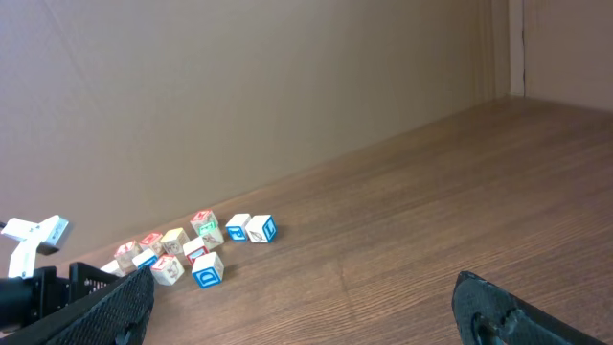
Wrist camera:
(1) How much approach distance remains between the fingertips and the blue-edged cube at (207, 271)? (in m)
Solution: approximately 0.239 meters
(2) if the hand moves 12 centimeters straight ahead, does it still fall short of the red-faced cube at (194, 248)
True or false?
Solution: true
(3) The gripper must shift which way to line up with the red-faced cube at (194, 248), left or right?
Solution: left
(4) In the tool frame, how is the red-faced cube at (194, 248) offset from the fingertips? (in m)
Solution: 0.160 meters to the left, then 0.217 meters down, then 0.290 meters forward
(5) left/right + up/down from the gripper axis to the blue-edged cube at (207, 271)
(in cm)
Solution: 12.7 centimeters to the left, then 21.4 centimeters down
